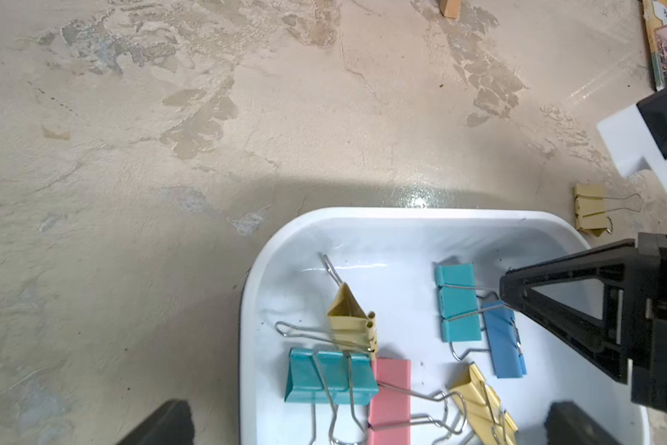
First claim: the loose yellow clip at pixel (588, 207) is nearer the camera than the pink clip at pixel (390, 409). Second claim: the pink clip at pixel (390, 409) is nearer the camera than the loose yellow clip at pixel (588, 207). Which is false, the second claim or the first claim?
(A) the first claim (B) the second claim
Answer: A
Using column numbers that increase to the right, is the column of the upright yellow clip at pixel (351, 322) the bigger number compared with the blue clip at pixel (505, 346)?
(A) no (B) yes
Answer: A
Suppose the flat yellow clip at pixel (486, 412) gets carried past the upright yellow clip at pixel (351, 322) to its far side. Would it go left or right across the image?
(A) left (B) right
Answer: A
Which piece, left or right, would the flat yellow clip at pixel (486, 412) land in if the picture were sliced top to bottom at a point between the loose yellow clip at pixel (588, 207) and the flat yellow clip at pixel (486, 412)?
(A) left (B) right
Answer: A
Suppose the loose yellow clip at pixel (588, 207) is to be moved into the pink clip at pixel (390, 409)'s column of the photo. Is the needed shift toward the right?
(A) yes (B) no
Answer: B
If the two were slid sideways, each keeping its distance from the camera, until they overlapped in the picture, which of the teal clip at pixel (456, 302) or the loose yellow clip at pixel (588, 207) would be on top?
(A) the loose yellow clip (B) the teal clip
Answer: B
